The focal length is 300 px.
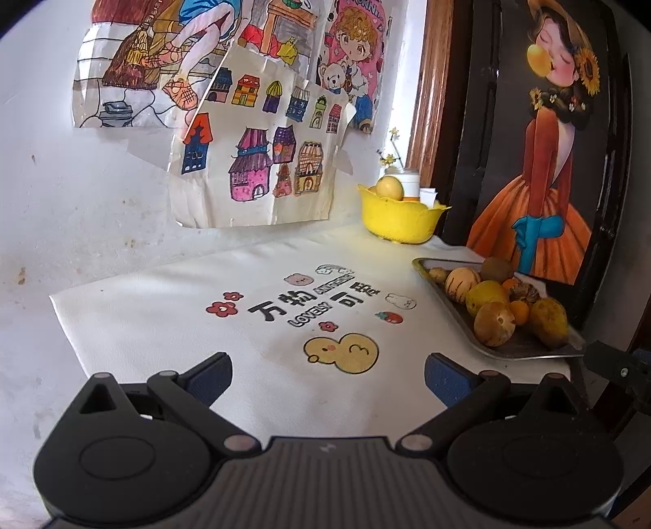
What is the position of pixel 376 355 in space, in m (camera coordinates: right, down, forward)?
(0.043, 0.064, 0.259)

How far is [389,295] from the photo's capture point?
0.39m

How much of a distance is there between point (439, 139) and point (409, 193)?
21.4 cm

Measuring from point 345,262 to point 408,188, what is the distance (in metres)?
0.25

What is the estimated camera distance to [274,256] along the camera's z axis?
443mm

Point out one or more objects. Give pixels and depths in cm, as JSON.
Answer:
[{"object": "white mat", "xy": [204, 325], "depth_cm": 25.3}]

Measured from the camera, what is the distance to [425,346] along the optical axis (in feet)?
0.93

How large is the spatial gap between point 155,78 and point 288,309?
0.31m

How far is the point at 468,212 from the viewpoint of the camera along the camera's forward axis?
0.90 meters

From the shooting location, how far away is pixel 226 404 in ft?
0.59

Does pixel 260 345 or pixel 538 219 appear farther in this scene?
pixel 538 219

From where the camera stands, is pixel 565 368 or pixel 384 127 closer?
pixel 565 368

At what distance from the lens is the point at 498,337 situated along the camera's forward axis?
0.28 m

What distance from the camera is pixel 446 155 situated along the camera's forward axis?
0.82m

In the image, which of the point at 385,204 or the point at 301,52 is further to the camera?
the point at 385,204

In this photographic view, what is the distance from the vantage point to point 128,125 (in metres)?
0.25

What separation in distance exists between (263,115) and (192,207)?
0.17 metres

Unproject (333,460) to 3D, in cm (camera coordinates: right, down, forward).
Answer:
(0.1, 3.5, 5.2)
